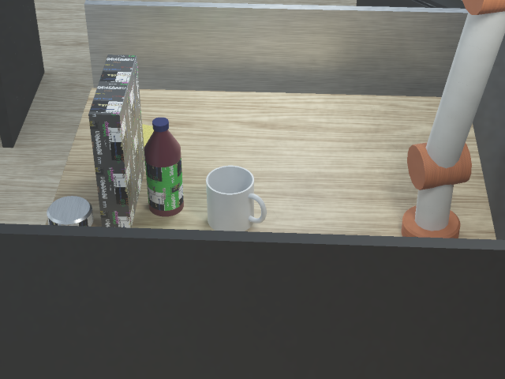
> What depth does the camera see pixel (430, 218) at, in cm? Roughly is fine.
186 cm.
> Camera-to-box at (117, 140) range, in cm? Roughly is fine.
181 cm.
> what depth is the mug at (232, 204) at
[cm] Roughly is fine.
189 cm.
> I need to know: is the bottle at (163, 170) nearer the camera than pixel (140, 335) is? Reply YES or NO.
NO.
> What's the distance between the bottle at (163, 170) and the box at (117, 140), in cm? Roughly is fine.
13 cm.
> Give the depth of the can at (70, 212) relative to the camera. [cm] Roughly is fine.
193 cm.
